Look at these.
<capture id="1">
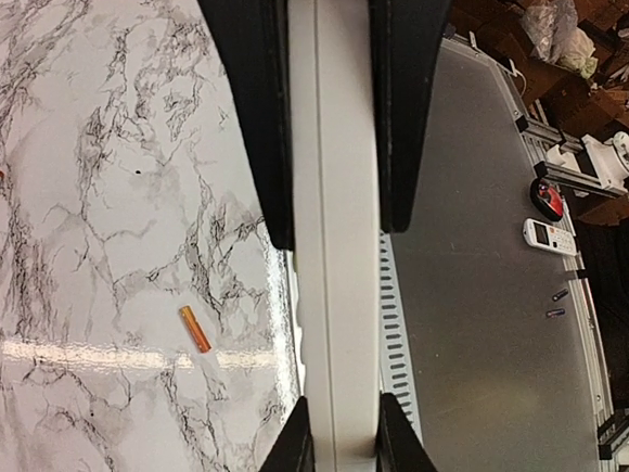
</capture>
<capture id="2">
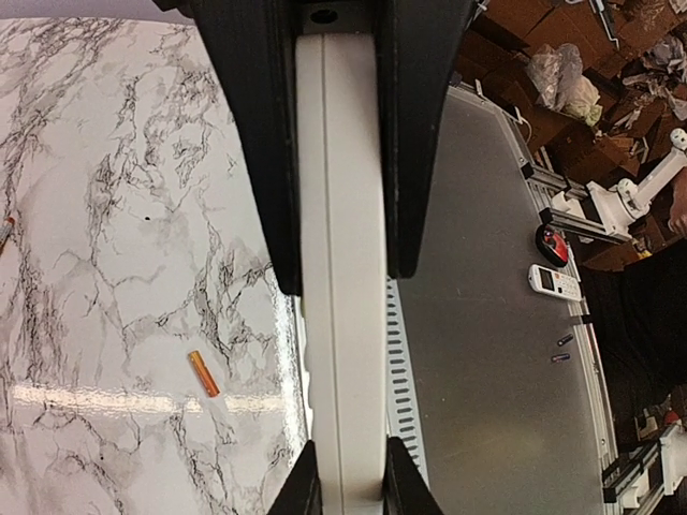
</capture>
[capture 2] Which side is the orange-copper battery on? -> left
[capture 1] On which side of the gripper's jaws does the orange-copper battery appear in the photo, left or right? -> left
